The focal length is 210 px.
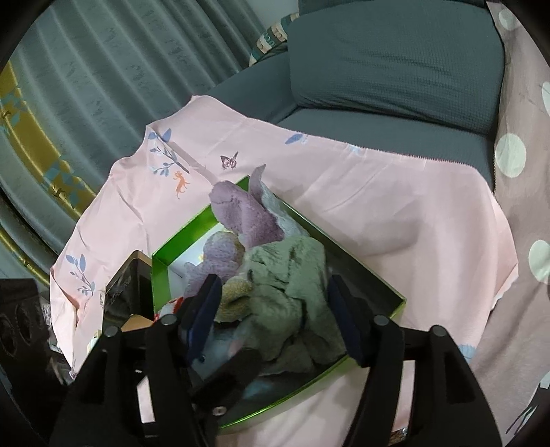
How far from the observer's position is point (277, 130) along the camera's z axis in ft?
1.666

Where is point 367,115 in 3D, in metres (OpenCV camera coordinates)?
(0.234, -0.283, 0.456)

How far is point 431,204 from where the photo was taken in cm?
21.9

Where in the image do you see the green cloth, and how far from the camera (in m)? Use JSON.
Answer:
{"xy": [292, 271], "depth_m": 0.133}

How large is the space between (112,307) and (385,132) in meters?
0.604

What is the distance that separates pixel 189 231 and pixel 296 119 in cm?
50.7

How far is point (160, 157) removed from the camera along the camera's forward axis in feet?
1.851

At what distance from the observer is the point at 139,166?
57.1 cm

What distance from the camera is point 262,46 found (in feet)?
2.237

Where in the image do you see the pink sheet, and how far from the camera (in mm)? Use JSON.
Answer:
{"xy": [395, 213], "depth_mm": 242}

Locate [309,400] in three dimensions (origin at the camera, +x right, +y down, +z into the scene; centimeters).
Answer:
(3.1, 16.7, 14.8)

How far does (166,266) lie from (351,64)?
601 mm

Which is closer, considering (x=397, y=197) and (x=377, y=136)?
(x=397, y=197)

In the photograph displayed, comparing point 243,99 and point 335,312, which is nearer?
point 335,312

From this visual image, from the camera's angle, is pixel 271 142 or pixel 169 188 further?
pixel 169 188

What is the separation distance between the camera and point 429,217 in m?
0.210

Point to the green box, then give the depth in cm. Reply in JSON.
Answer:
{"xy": [165, 271], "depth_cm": 29.7}

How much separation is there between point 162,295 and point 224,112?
0.555 m

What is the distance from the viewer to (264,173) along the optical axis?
0.441 meters

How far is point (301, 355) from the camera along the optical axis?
119 millimetres
